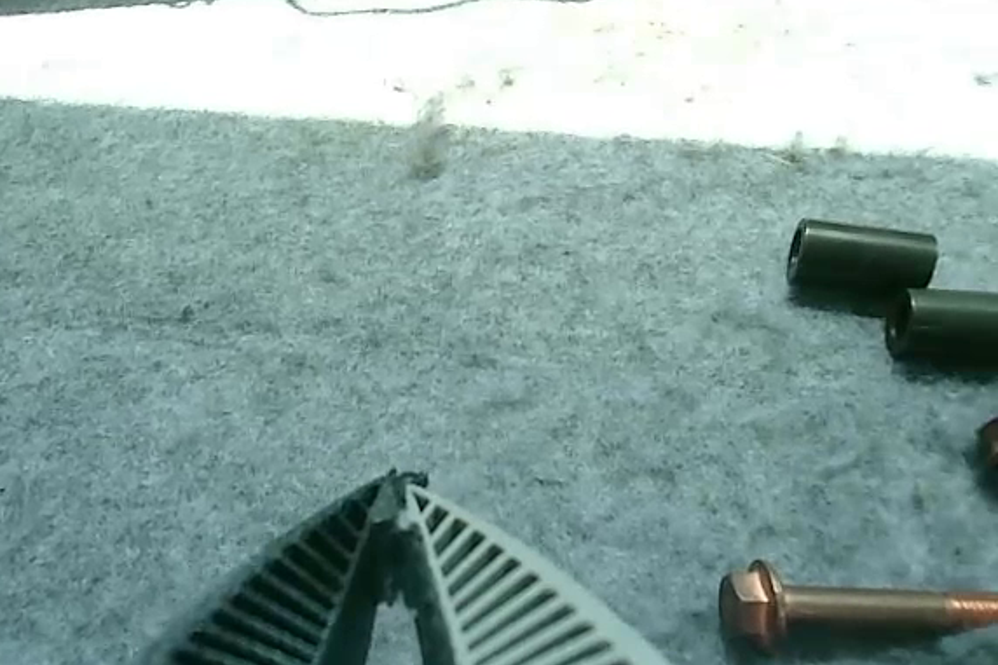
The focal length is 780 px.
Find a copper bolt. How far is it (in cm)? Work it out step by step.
Pixel: (759, 606)
Endpoints: (720, 599), (950, 632)
Apparent span = √((950 − 720)² + (632 − 599)²) = 232 px
Real span ≈ 5.0 cm
Depth = focal length × real span / apparent span = 780 × 5.0 / 232 = 16.8 cm
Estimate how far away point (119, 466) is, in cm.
22.4
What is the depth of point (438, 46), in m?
0.305
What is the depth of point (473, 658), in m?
0.088
